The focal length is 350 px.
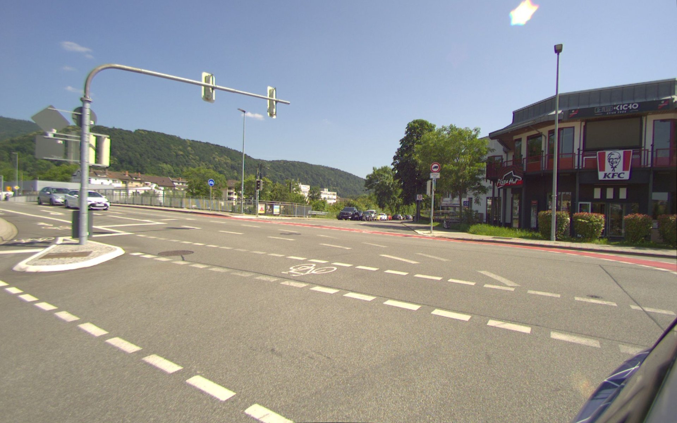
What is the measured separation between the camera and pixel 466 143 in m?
25.5

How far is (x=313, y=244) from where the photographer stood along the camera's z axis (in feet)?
38.6

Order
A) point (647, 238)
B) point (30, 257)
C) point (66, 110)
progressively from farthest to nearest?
point (647, 238), point (66, 110), point (30, 257)

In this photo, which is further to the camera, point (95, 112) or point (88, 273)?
point (95, 112)

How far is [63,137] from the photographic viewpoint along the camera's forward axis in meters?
9.59

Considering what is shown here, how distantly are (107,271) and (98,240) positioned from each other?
593 cm

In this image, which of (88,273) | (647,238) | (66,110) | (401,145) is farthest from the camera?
(401,145)

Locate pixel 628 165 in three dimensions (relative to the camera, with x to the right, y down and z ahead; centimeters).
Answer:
(1597, -219, 1900)

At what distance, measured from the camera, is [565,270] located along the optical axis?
8.16m

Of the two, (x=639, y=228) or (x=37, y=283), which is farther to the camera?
(x=639, y=228)

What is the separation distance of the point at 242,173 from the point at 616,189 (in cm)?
2756

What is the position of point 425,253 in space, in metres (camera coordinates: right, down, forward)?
(2.68, 1.30, 10.21)

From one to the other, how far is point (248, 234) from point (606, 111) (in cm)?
2091

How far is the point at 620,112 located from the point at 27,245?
91.0 feet

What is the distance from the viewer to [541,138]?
89.9 ft

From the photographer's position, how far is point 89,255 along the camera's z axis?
840cm

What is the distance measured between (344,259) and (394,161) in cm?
3729

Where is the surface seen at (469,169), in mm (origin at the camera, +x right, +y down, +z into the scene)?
(9223, -2515, 23880)

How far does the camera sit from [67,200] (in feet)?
88.1

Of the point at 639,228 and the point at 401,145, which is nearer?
the point at 639,228

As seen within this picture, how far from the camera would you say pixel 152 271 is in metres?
7.07

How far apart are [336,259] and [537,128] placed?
22.0 m

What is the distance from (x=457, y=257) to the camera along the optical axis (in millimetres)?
9650
